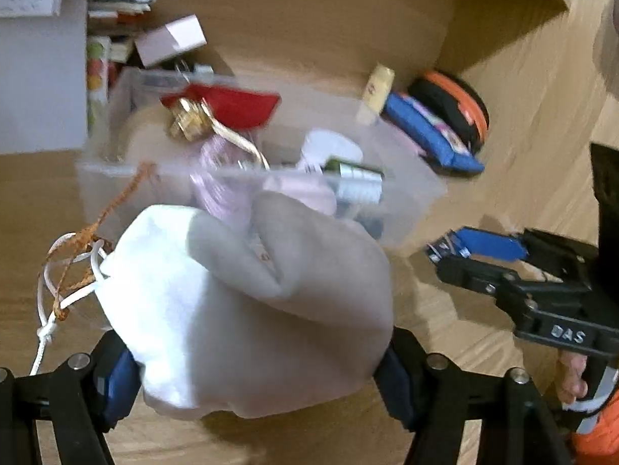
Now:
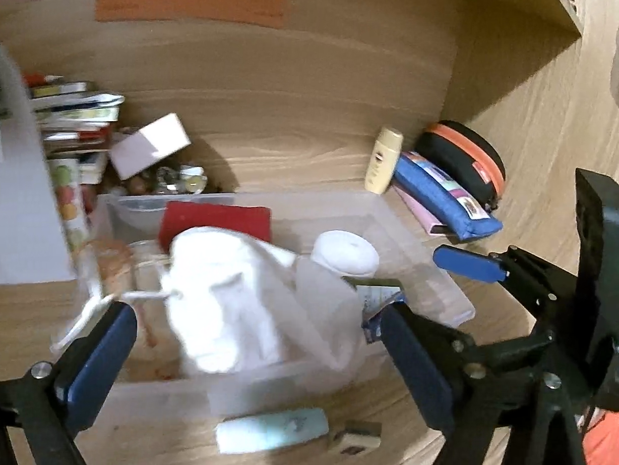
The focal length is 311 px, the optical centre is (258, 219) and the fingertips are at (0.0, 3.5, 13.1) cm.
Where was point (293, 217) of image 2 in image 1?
[290, 115]
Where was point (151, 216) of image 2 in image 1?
[168, 91]
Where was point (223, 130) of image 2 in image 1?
[234, 45]
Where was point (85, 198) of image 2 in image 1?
[110, 74]
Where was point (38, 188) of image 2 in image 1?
[74, 57]
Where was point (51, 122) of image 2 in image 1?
[95, 5]
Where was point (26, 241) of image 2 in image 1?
[50, 106]
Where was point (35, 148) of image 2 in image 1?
[80, 20]
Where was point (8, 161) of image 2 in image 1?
[52, 31]
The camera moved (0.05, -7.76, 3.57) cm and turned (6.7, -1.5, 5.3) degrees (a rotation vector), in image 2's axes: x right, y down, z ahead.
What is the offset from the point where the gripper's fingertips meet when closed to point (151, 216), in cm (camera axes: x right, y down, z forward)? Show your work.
In image 1: (168, 91)
Lens distortion: too large to triangulate
Depth ~ 24.5 cm
Right of the camera ~ -8.8 cm
Down from the camera ~ -0.2 cm
Offset = (right, down, depth) - fingertips = (-8.8, -0.2, 24.5) - (0.0, 3.5, 13.1) = (-8.8, -3.7, 11.4) cm
Between the fingers? no
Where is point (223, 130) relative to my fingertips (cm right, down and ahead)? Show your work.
In image 1: (234, 45)
Lens distortion: too large to triangulate
Depth ~ 35.7 cm
Right of the camera ~ -4.3 cm
Down from the camera ~ -10.5 cm
Offset = (right, down, depth) - fingertips = (-4.3, -10.5, 35.7) - (0.0, 3.5, 13.1) = (-4.3, -14.0, 22.6) cm
Between the fingers? no
